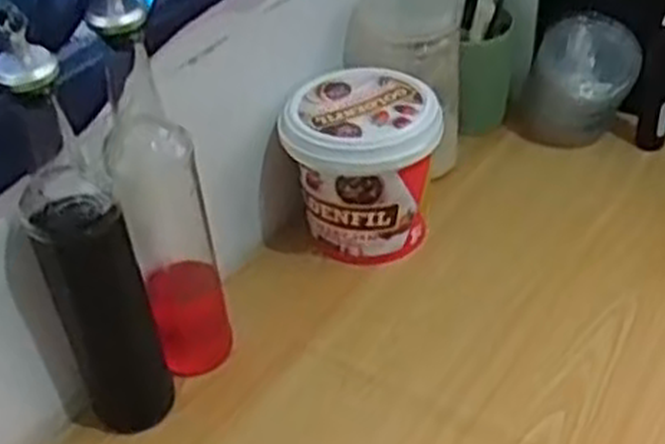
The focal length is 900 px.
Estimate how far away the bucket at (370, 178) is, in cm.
77.9
